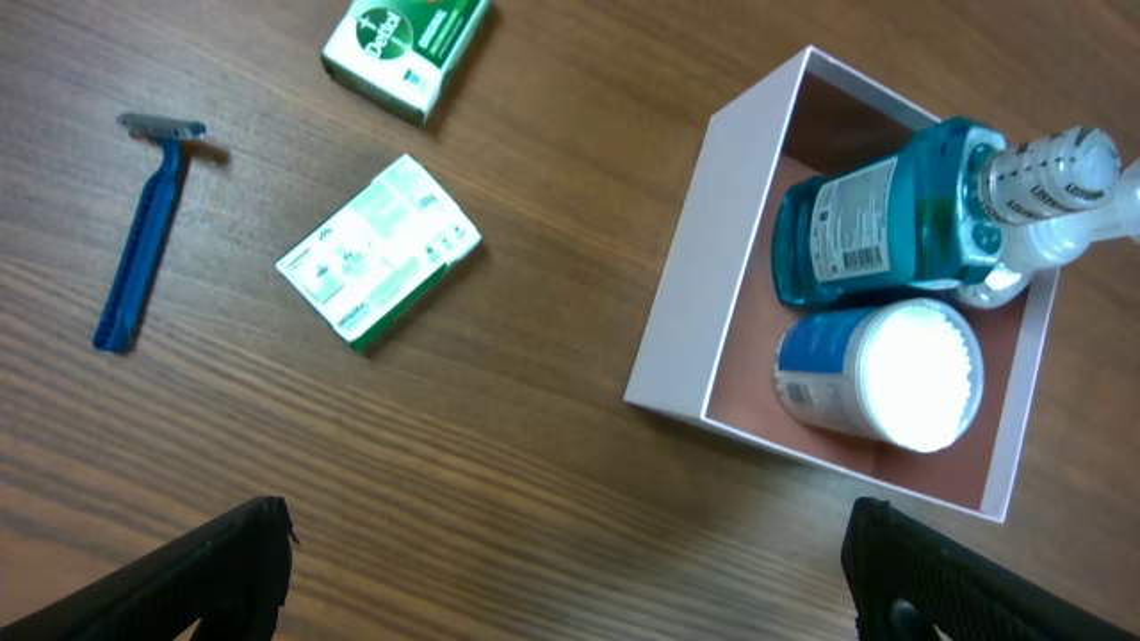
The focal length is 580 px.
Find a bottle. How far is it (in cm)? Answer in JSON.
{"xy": [887, 228], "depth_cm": 27.9}
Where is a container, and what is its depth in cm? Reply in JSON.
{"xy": [880, 373], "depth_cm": 29.5}
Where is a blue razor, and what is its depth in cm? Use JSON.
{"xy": [155, 127], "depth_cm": 26.5}
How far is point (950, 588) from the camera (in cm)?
6.9
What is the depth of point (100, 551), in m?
0.27
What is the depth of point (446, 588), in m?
0.31
